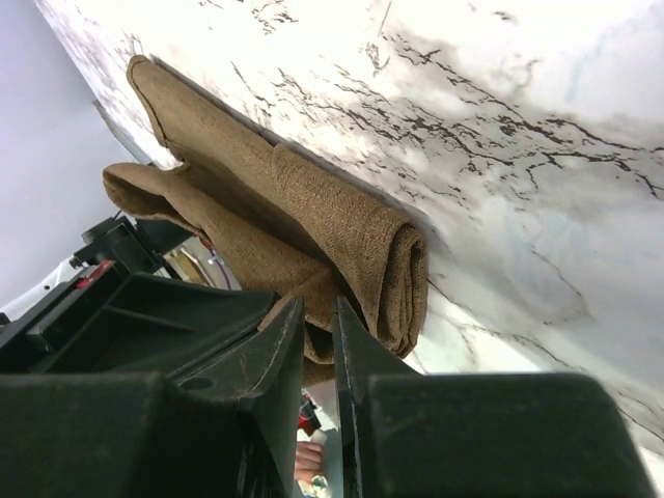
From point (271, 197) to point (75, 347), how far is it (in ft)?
0.353

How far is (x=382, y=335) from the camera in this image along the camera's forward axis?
17.2cm

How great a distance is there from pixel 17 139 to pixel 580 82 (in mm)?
791

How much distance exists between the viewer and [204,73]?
0.209m

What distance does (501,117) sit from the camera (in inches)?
3.53

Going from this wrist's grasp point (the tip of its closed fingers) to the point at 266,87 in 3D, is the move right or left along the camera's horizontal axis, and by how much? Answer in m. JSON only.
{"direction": "left", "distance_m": 0.022}

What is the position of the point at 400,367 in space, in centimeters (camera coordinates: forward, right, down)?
(8.5, 1.4, 2.4)

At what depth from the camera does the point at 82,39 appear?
0.419 metres

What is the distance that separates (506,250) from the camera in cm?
11.5

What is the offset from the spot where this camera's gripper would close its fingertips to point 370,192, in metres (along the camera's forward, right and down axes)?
(0.005, 0.020, -0.042)

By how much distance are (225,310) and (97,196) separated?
2.368 ft

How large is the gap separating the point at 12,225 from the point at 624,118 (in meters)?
0.873

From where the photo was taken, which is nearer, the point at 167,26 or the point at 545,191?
the point at 545,191

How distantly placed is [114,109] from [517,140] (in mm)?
586

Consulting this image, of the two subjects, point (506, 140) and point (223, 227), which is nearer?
point (506, 140)

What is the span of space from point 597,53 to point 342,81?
0.242 ft

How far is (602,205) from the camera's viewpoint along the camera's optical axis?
0.084 m

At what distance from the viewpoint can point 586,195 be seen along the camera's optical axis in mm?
85

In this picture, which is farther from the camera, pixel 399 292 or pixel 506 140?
pixel 399 292

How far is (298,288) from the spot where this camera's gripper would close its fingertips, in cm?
3.1

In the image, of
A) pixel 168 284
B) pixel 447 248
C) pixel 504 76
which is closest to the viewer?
pixel 504 76

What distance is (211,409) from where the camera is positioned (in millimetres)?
49

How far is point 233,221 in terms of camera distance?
20.6cm

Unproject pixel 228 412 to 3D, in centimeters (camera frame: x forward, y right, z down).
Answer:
(5.6, -1.5, 2.2)

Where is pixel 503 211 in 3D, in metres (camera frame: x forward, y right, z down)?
(0.106, 0.044, -0.010)

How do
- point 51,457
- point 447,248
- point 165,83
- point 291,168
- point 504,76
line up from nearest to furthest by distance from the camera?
point 51,457 → point 504,76 → point 447,248 → point 291,168 → point 165,83

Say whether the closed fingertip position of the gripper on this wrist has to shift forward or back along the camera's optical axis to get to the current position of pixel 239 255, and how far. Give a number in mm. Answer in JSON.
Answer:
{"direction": "forward", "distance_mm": 48}
